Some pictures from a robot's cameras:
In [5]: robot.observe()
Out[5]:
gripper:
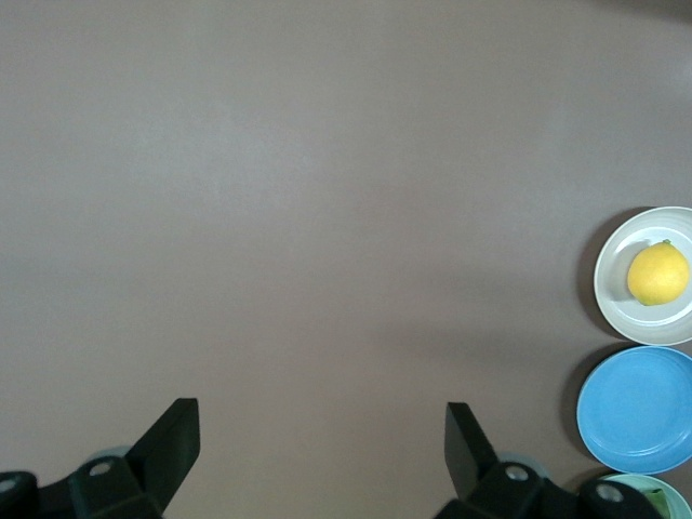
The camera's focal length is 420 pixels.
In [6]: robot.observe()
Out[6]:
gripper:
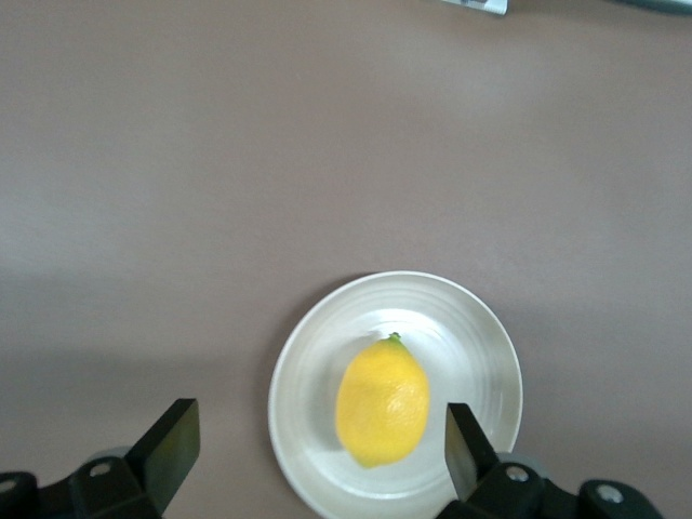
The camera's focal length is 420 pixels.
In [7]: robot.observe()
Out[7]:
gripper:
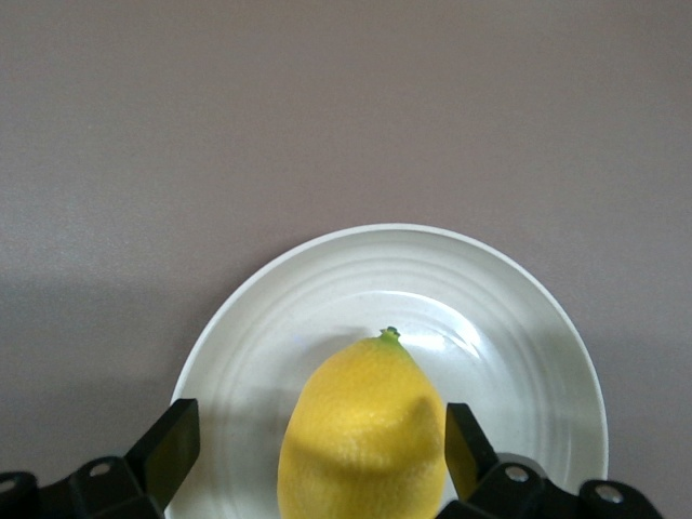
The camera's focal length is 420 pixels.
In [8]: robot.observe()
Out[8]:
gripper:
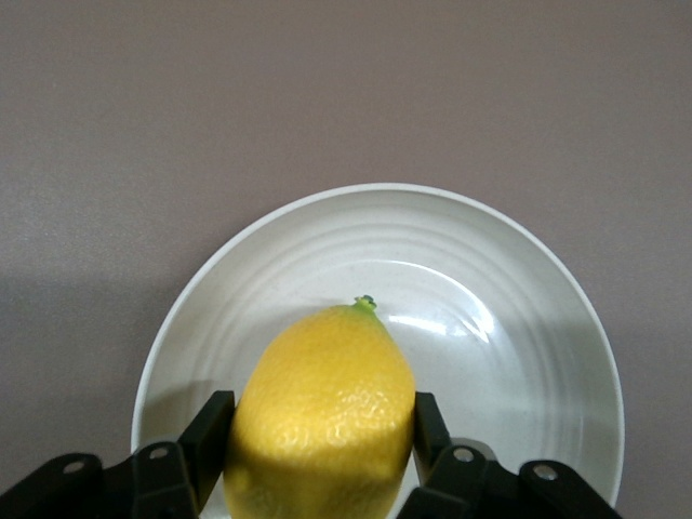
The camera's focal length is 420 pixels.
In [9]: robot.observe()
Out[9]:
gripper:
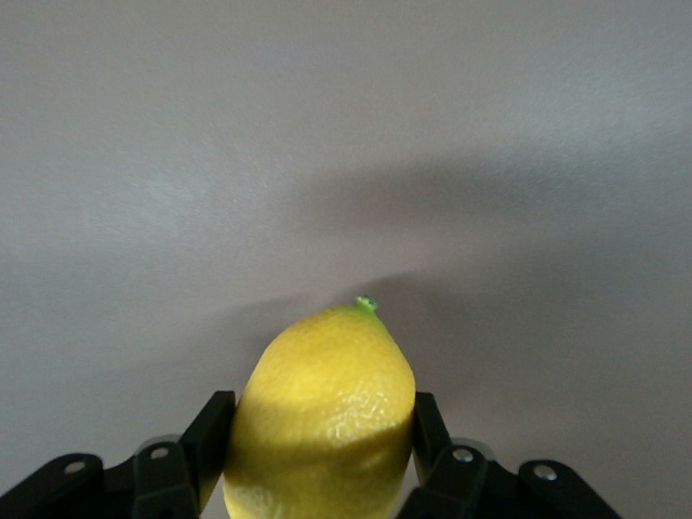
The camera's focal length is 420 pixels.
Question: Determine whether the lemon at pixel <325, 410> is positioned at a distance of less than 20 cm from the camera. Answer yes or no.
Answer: Yes.

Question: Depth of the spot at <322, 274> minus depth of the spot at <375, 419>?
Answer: 9 cm more distance.

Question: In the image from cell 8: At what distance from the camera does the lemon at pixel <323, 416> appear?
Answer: Close to 12 cm.

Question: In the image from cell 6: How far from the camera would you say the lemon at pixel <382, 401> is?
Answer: That's 27 cm.

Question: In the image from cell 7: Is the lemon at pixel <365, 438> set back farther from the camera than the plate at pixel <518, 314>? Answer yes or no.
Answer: No.

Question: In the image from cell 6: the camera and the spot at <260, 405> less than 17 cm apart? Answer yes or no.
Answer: No.

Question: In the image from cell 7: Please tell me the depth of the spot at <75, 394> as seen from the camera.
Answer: It's 18 cm away.

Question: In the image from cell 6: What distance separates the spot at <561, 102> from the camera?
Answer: Around 38 cm.

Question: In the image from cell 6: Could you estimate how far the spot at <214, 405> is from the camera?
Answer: 31 cm or so.

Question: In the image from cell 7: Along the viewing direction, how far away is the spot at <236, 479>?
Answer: Around 18 cm.

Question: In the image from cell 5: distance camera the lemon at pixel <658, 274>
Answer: Around 54 cm.

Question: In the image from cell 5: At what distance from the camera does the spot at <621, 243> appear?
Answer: Depth: 59 cm.

